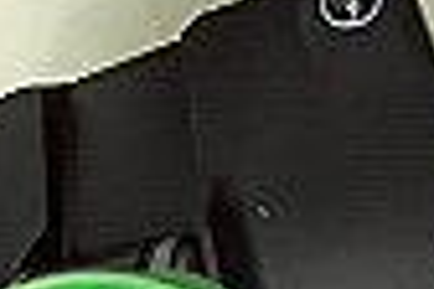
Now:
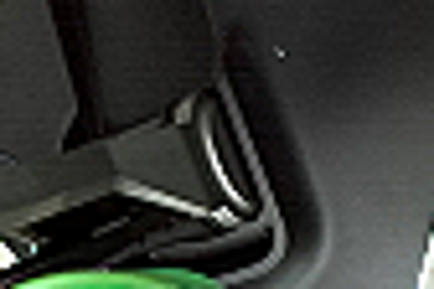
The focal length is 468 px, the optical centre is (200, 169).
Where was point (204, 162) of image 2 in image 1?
out of view
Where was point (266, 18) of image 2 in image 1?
[255, 176]
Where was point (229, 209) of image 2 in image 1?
out of view
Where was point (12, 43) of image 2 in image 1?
out of view
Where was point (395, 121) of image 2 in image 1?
out of view
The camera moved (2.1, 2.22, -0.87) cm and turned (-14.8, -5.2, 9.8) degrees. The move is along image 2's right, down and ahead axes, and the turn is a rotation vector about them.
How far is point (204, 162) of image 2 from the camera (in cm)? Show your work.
In image 1: out of view, so can't triangulate
Depth ≈ 36.6 cm
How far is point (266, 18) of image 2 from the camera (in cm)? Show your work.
In image 1: (255, 176)
Lens distortion: small
With the camera's turn undone = (255, 176) rotated by (14.8, 5.2, -9.8) degrees = (291, 39)
Parallax in x = 291 - 266 = 25 px
Pixels from centre = 291 - 200 = 91 px
Depth = (focal length × move right - pixels from centre × move ahead) / parallax = (468 × 2.1 - 91 × (-0.87)) / 25 = (982.8 - (-79.17)) / 25 = 1061.97 / 25 = 42.5 cm
